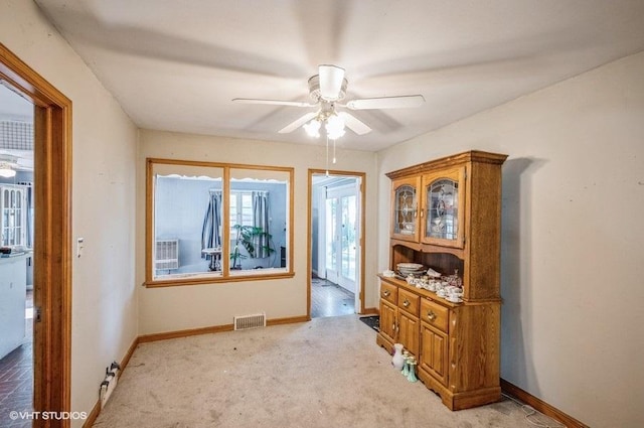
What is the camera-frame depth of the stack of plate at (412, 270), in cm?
308.6
